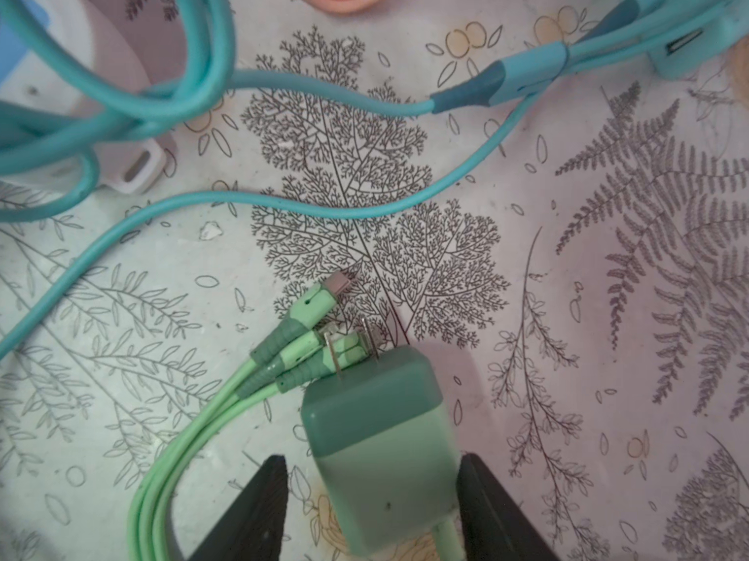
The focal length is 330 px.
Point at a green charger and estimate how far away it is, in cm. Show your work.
Pixel: (374, 415)
Endpoints: (322, 476), (451, 428)
Span in pixels = √((451 - 322)² + (476 - 428)²) = 138 px
Physical span ≈ 3.9 cm
Depth = focal length × physical span / span in pixels = 330 × 3.9 / 138 = 9.3 cm
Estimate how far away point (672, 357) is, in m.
0.136
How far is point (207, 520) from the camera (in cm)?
11.5
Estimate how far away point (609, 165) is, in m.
0.131
